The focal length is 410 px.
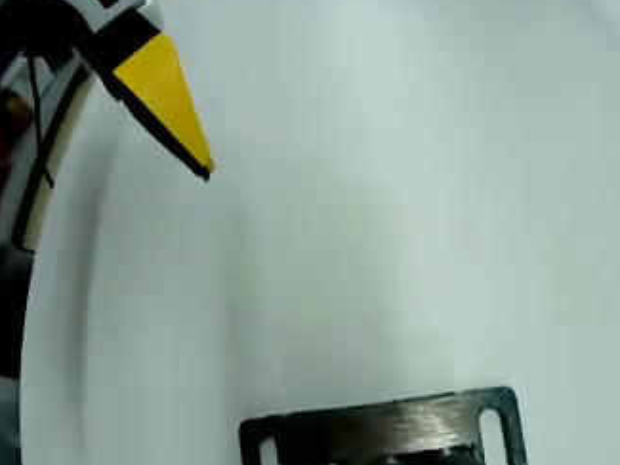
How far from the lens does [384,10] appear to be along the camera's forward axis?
0.328 m

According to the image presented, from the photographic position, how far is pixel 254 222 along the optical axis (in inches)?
9.45

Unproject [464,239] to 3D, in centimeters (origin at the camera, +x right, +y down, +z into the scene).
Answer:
(8.4, 0.2, 21.1)

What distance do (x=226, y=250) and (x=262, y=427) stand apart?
10.3cm

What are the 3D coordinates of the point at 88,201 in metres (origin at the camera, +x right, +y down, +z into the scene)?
(-0.171, -0.030, 0.281)

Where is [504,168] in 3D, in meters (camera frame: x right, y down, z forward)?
(0.118, -0.043, 0.229)

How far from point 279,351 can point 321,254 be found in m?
0.057

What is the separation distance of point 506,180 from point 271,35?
0.237 m

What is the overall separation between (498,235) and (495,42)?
0.617 ft

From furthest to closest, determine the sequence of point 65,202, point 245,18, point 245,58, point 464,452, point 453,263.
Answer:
1. point 245,18
2. point 245,58
3. point 65,202
4. point 453,263
5. point 464,452

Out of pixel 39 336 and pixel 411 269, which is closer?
pixel 411 269

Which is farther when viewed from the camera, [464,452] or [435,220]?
[435,220]

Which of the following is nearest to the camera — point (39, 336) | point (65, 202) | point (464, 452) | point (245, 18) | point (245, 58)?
point (464, 452)

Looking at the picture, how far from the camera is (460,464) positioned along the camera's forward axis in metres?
0.108

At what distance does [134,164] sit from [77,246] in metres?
0.073

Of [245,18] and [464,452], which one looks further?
[245,18]

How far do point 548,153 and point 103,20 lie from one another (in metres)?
0.254

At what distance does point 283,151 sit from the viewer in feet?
0.859

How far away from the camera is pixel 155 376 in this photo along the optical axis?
8.13 inches

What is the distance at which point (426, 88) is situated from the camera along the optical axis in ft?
0.885

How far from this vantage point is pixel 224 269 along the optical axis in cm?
22.9

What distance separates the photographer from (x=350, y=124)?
264 mm

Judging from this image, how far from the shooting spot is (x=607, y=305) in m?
0.177
